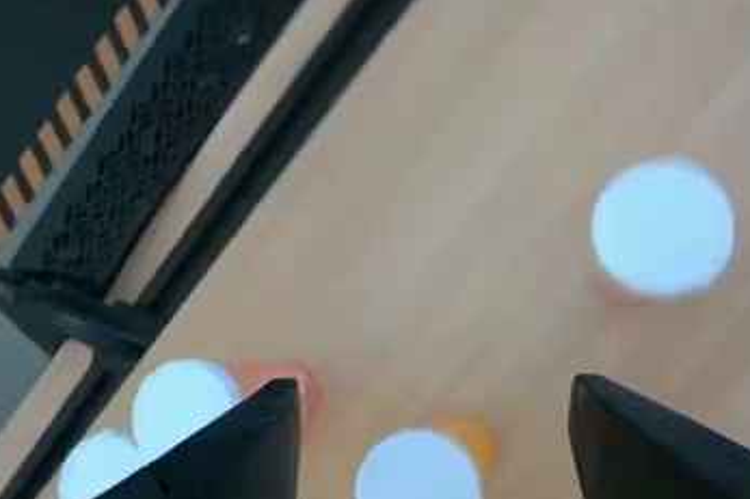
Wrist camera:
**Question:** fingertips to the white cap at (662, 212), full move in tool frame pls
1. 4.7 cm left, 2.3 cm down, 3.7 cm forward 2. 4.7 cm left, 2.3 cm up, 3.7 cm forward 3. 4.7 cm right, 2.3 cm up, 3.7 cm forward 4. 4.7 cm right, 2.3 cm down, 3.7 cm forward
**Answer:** 3

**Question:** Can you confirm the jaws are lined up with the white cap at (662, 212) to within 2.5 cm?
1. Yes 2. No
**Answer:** 2

